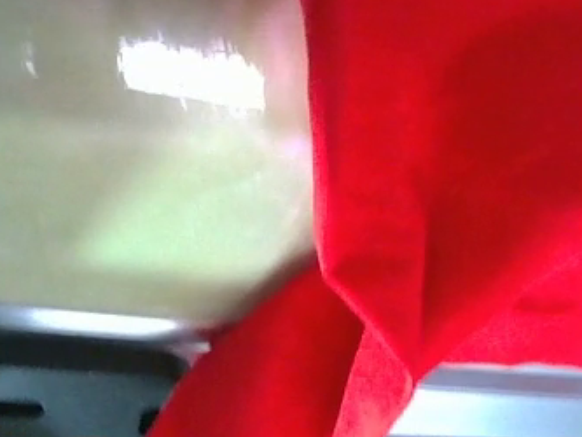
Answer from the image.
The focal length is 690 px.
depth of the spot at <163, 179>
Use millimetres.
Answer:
147 millimetres.
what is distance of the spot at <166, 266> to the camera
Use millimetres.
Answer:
161 millimetres.
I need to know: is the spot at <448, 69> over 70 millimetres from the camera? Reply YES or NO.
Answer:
YES.
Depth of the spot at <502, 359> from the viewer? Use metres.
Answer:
0.197 metres.
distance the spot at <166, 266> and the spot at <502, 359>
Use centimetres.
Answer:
10.0 centimetres.
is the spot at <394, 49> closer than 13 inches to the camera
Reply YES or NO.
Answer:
YES.
